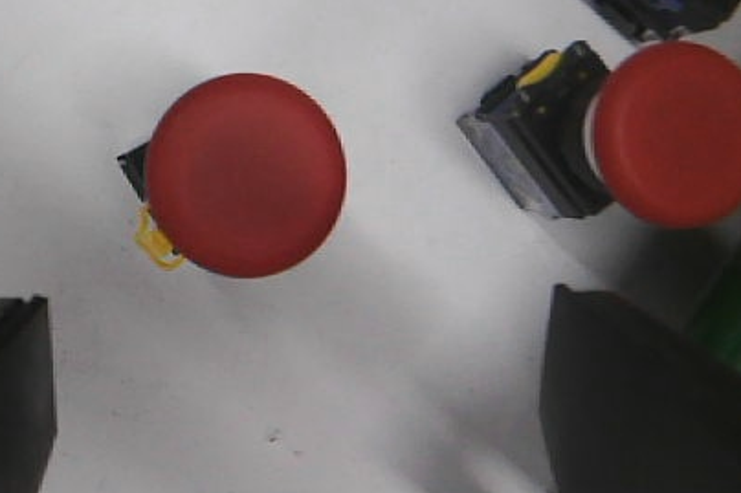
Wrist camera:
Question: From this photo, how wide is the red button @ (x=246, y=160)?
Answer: 3.7 cm

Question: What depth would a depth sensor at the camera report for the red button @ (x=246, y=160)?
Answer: 16.7 cm

